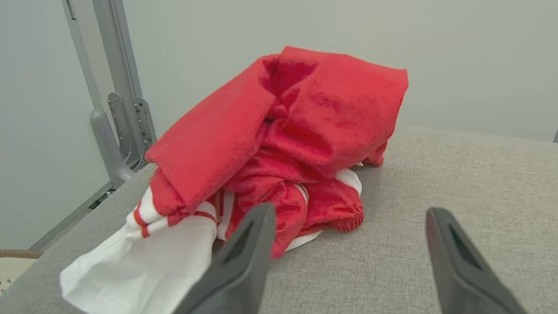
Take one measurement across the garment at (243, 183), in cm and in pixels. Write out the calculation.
Actual span ≈ 24.8 cm
Endpoints: (64, 297), (407, 80)
Span in pixels = √((407 − 64)² + (297 − 80)²) = 406 px
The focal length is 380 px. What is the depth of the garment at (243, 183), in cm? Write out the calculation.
Distance from the camera = focal length × actual span / span in pixels = 380 × 24.8 / 406 = 23.2 cm
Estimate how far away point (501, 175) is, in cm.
37.3
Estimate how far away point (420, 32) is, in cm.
68.9
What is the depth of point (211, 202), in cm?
26.0
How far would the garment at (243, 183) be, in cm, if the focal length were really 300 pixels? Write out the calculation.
Distance from the camera = focal length × actual span / span in pixels = 300 × 24.8 / 406 = 18.3 cm
